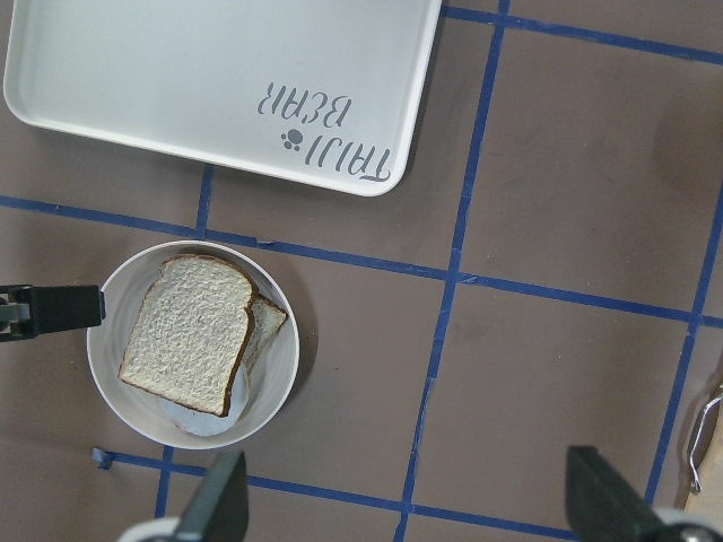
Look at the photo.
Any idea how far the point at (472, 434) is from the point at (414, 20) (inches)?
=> 15.7
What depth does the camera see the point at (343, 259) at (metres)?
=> 0.502
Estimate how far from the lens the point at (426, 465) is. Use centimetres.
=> 52.2
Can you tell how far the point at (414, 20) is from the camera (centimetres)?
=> 47.6
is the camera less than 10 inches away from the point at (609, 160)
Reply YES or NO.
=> NO
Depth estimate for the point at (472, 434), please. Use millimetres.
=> 517
